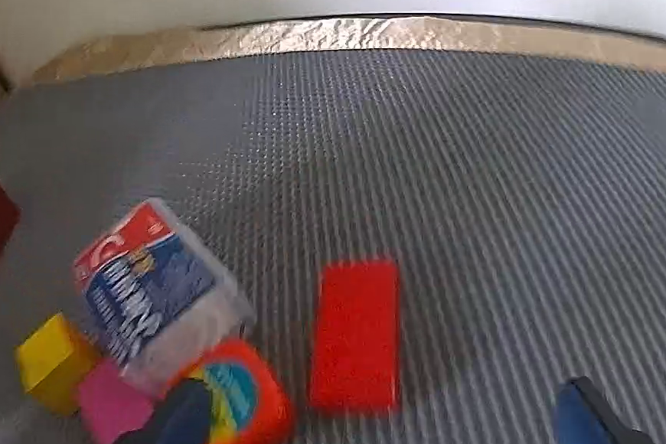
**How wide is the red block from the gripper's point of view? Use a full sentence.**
The span of the red block from edge to edge is 32 mm.

